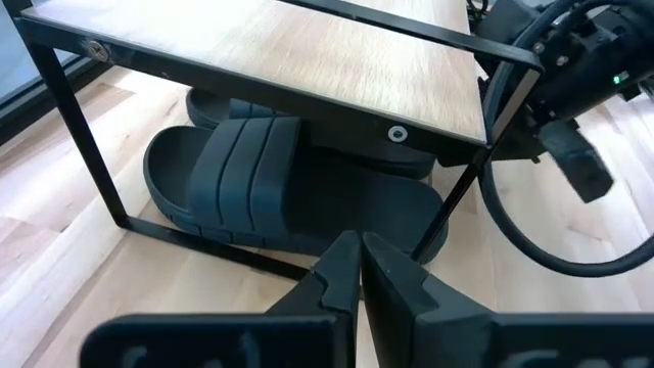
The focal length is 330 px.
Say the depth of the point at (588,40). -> 0.20 m, roughly.
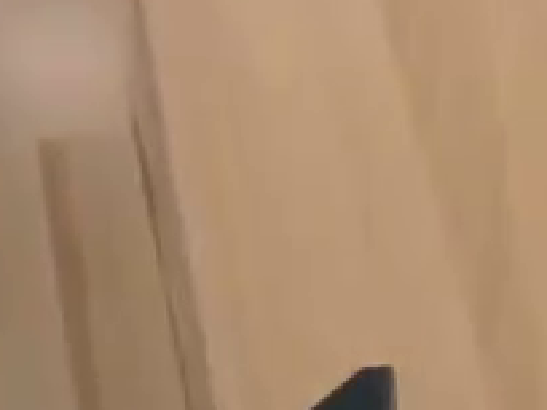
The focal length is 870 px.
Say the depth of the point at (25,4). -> 0.48 m, roughly.
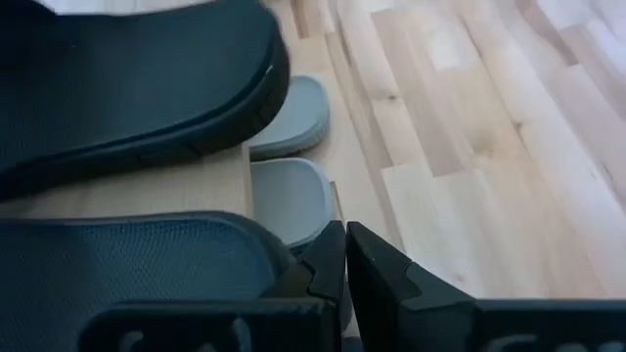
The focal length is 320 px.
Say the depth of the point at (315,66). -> 0.36 m, roughly.
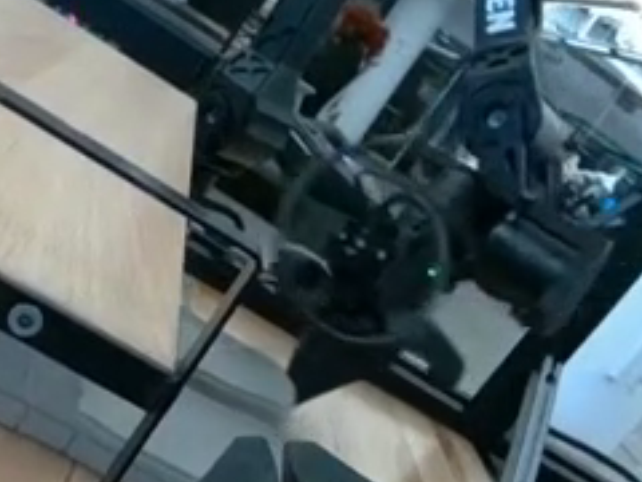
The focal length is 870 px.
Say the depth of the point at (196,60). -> 1.18 m, roughly.
